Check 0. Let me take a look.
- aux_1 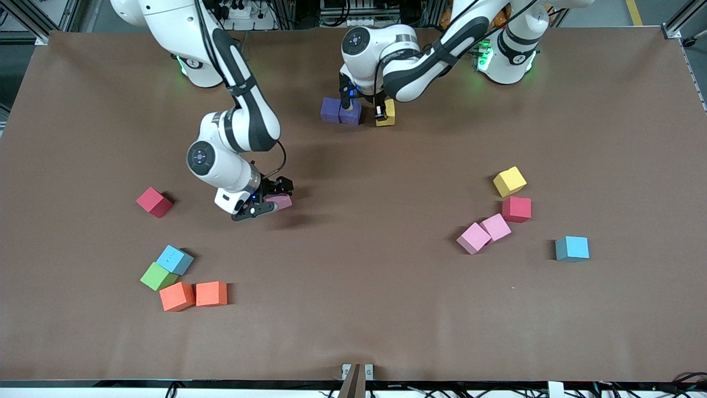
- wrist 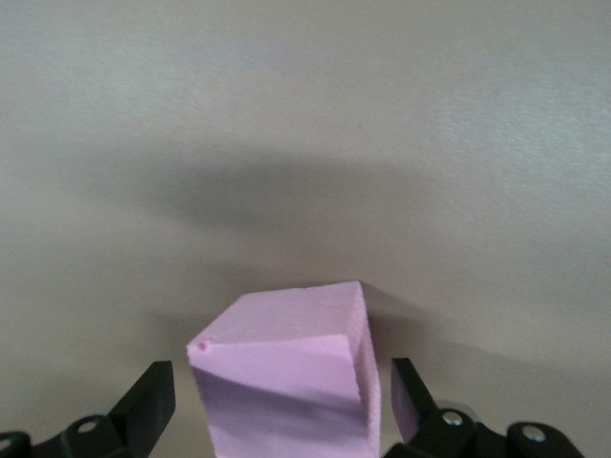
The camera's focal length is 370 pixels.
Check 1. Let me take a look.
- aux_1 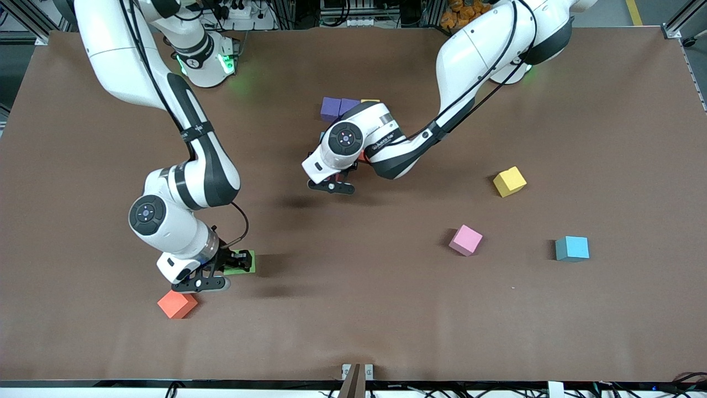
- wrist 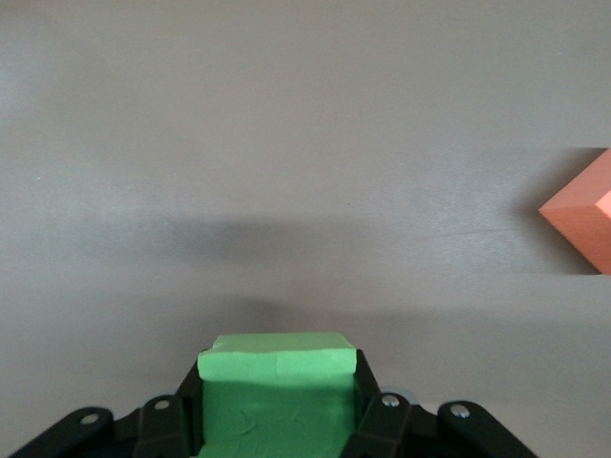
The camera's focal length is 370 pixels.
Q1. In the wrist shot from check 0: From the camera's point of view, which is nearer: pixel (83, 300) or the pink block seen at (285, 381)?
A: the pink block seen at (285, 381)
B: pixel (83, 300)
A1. A

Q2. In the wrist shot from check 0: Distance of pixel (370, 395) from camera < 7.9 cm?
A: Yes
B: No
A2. B

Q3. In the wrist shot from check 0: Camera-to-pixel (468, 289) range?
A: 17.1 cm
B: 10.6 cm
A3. A

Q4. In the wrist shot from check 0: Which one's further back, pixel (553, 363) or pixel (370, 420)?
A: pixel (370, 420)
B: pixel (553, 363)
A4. B

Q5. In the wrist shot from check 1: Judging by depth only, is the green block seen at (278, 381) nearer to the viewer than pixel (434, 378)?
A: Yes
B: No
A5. A

